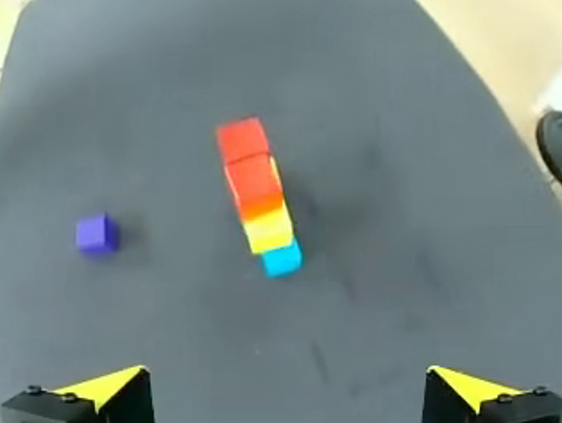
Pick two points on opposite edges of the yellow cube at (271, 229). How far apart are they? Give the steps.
Physical span ≈ 3.1 cm
Opposite edges: (247, 237), (290, 223)
Span in pixels = √((290 - 247)² + (237 - 223)²) = 45 px
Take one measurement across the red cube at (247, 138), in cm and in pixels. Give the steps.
Physical span ≈ 3.3 cm
Opposite edges: (218, 147), (264, 133)
Span in pixels = √((264 - 218)² + (147 - 133)²) = 48 px
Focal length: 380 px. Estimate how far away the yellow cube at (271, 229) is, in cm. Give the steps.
Depth = focal length · physical span / span in pixels = 380 · 3.1 / 45 = 26.2 cm
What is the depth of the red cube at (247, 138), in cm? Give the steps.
Depth = focal length · physical span / span in pixels = 380 · 3.3 / 48 = 26.1 cm
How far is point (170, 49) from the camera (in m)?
0.437
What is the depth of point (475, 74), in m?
0.454
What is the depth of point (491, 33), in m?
1.630
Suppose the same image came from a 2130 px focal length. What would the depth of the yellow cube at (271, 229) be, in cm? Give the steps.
Depth = focal length · physical span / span in pixels = 2130 · 3.1 / 45 = 146.7 cm
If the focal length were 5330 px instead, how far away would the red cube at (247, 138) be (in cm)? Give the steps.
Depth = focal length · physical span / span in pixels = 5330 · 3.3 / 48 = 366.4 cm
